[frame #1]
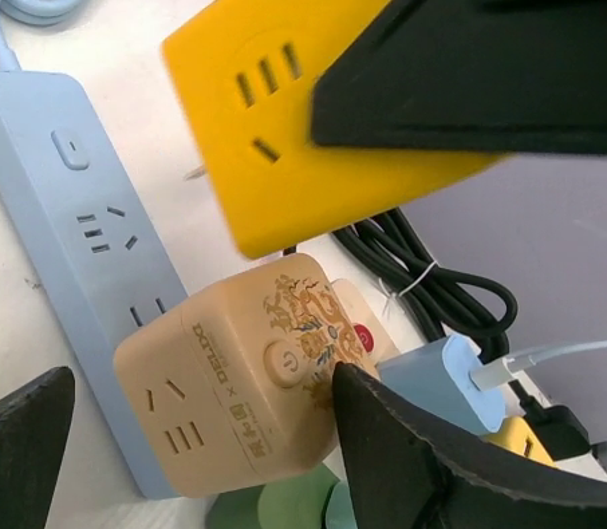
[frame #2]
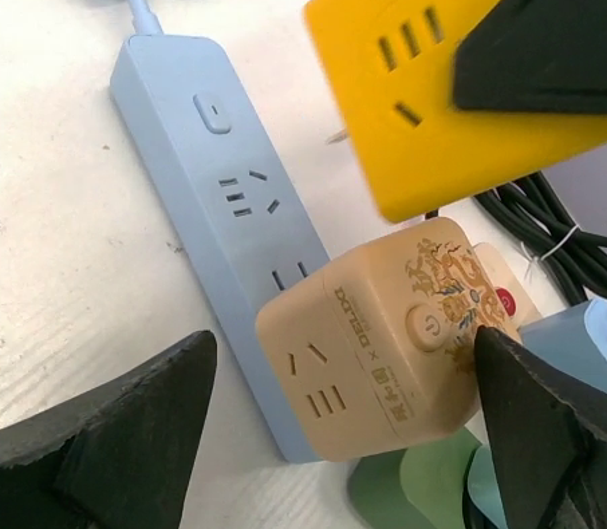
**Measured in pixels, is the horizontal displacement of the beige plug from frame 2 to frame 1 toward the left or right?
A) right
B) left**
B)

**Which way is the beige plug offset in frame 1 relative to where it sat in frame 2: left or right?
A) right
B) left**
B)

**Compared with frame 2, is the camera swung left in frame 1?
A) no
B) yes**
A)

